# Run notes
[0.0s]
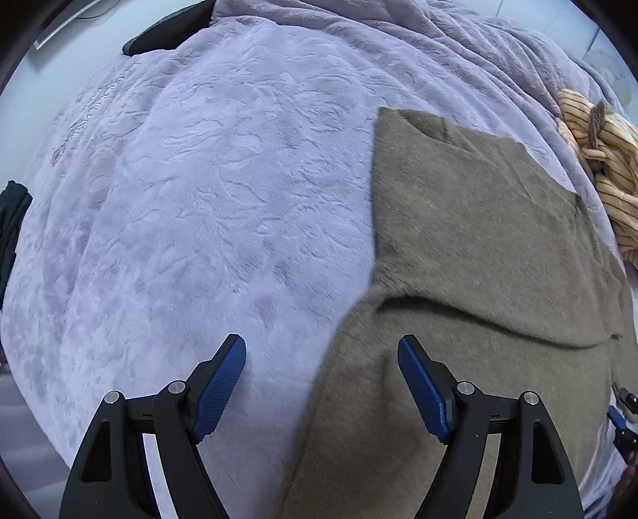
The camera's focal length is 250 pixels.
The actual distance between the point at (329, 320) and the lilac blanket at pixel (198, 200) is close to 13.1 cm.
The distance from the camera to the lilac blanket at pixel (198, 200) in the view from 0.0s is 16.5 cm.
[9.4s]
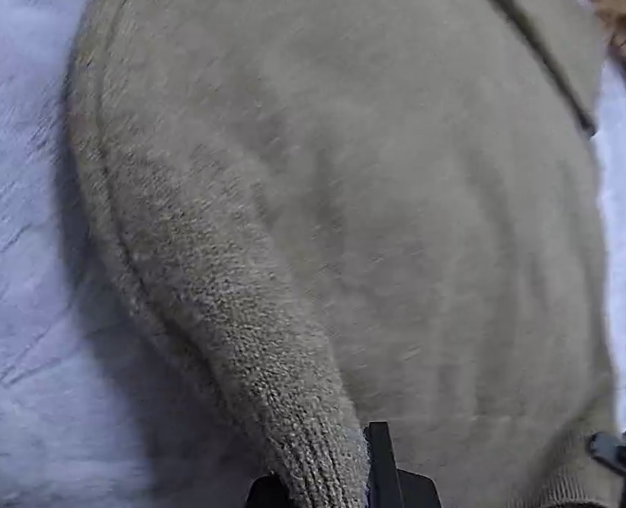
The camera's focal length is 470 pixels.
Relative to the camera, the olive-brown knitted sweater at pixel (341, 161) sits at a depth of 13.1 cm.
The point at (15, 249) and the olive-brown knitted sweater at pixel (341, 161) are 8.8 cm apart.
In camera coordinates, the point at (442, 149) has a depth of 16.8 cm.
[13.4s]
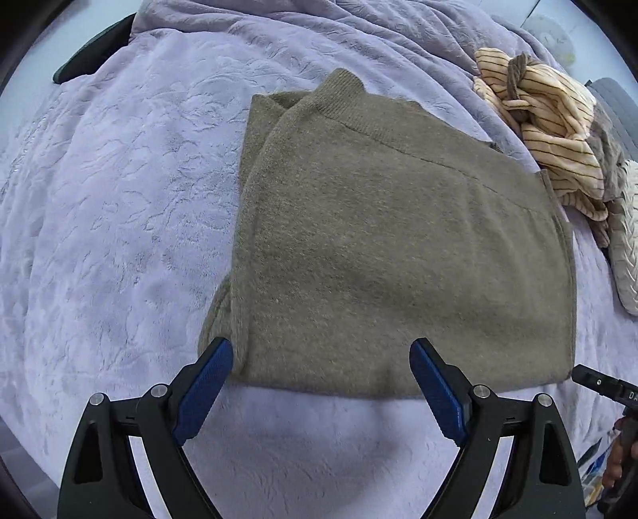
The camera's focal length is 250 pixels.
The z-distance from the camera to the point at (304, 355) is 13.9 cm.
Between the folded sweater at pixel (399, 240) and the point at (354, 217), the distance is 3.5 cm.
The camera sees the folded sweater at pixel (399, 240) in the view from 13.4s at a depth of 16.4 cm.
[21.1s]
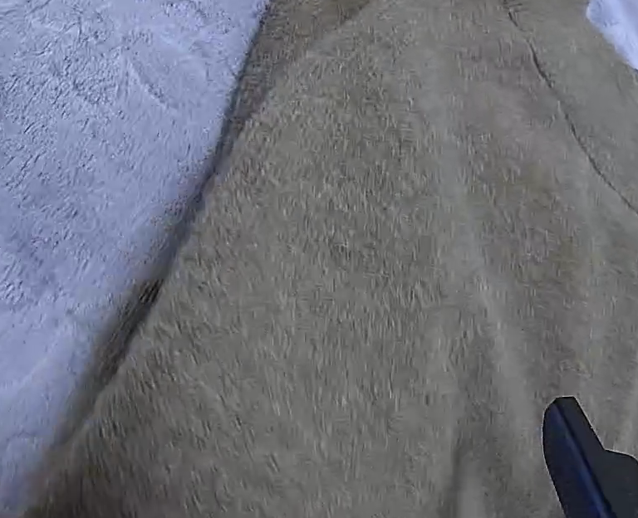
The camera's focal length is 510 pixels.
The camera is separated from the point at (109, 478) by 8.5 cm.
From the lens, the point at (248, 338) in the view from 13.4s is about 13.7 cm away.
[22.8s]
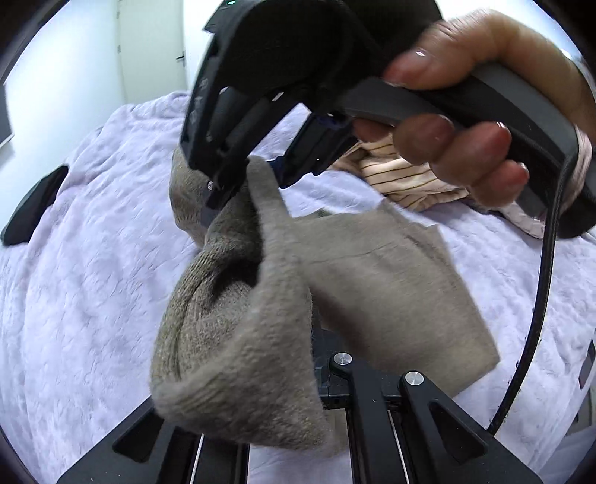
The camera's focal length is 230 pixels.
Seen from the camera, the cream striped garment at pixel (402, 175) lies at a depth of 34.6 cm.
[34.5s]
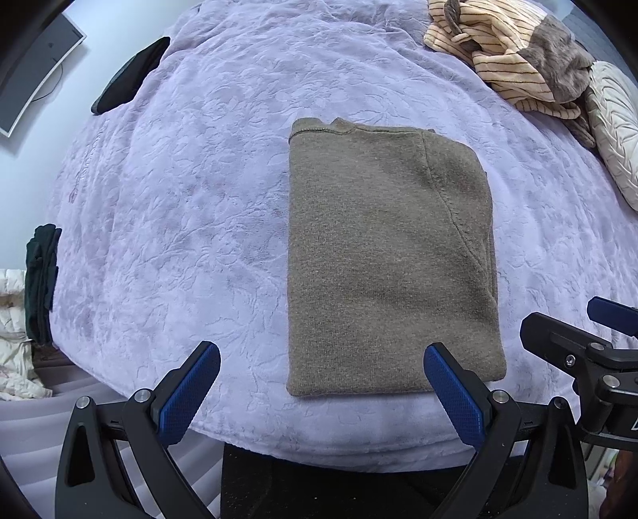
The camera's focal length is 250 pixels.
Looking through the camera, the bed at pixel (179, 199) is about 28.9 cm away.
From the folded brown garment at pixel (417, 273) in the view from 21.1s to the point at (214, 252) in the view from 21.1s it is 5.2 cm.
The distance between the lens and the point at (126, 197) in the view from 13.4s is 15.5 cm.
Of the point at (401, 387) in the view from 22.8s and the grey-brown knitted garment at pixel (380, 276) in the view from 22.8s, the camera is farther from the grey-brown knitted garment at pixel (380, 276) in the view from 22.8s.
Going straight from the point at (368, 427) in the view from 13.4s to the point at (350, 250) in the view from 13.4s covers 12.1 cm.
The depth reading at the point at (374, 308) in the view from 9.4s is 13.7 cm.
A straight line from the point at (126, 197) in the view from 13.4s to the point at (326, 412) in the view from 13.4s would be 23.2 cm long.
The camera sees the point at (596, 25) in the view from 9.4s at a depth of 39.9 cm.
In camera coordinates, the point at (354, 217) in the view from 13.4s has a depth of 16.2 cm.
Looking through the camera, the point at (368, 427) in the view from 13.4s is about 13.8 cm away.
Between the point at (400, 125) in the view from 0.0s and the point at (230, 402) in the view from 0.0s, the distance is 24.2 cm.
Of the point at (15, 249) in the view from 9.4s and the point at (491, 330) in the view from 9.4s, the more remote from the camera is the point at (491, 330) in the view from 9.4s.
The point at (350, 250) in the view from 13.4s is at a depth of 15.5 cm.
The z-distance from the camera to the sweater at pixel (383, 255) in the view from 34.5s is 21.6 cm.
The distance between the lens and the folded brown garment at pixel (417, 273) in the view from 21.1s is 12.7 cm.
